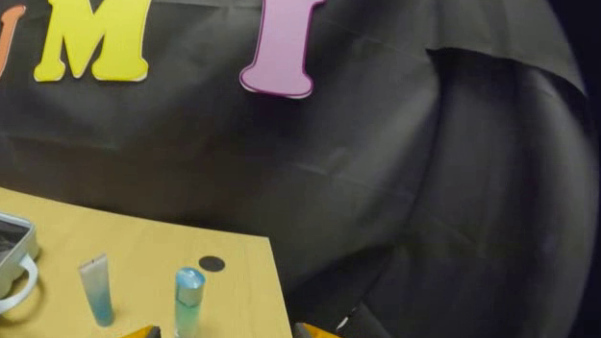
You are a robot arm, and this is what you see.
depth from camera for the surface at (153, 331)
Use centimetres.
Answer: 11.4 cm
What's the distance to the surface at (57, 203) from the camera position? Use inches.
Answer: 25.0 in
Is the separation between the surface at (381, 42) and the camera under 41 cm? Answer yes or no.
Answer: No
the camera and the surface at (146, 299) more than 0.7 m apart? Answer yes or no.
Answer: No
